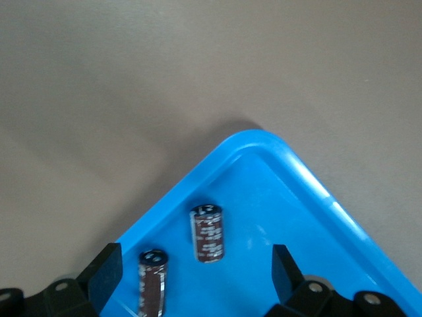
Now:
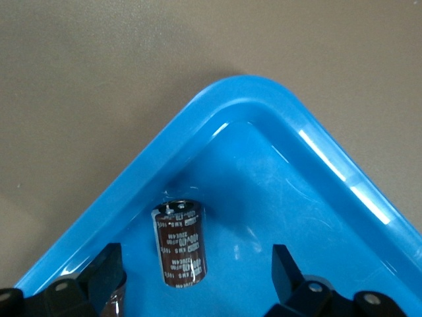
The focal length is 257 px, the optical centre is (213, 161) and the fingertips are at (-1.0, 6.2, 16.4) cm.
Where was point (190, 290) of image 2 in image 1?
[214, 265]
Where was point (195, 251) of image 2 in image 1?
[218, 239]
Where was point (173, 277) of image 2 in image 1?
[203, 256]
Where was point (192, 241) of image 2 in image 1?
[217, 232]
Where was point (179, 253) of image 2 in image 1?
[208, 240]
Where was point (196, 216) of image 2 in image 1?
[220, 216]
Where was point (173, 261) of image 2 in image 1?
[204, 245]
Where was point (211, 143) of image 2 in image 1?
[230, 168]
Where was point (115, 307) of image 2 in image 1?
[159, 276]
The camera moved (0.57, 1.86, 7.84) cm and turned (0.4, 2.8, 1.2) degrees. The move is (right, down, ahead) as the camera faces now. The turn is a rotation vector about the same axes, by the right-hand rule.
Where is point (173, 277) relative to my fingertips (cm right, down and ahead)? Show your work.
In image 1: (203, 256)
Lens distortion: small, but the parallax is too slight for a reliable depth
Depth ≈ 15.0 cm
Right of the camera = (x - centre x) × depth / focal length = (173 - 213) × 15.0 / 257 = -2.3 cm
Down from the camera = (y - centre y) × depth / focal length = (277 - 161) × 15.0 / 257 = 6.8 cm
From the fingertips = (right, down, depth) - fingertips = (-2.3, 6.8, 15.0) - (-1.0, 6.2, 16.4) = (-1.3, 0.6, -1.4) cm
Between the fingers? yes
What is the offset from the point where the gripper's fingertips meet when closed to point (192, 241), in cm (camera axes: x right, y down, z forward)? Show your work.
In image 1: (217, 232)
Lens distortion: small, but the parallax is too slight for a reliable depth
Depth ≈ 14.8 cm
Right of the camera = (x - centre x) × depth / focal length = (192 - 213) × 14.8 / 257 = -1.2 cm
Down from the camera = (y - centre y) × depth / focal length = (241 - 161) × 14.8 / 257 = 4.6 cm
From the fingertips = (right, down, depth) - fingertips = (-1.2, 4.6, 14.8) - (-1.0, 6.2, 16.4) = (-0.2, -1.6, -1.6) cm
Between the fingers? maybe
